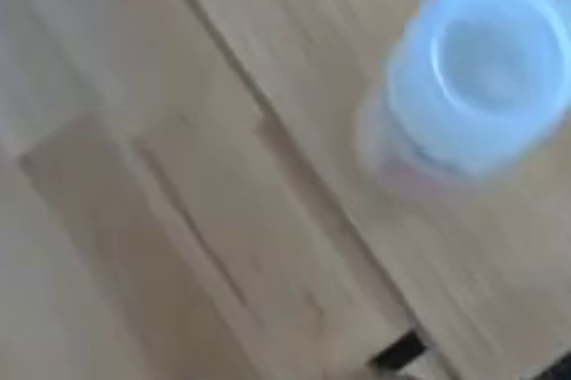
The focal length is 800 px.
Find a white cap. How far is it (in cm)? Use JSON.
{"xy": [486, 64], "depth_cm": 14.8}
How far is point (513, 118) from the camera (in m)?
0.145
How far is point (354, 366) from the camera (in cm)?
34.3
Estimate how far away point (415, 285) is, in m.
0.196
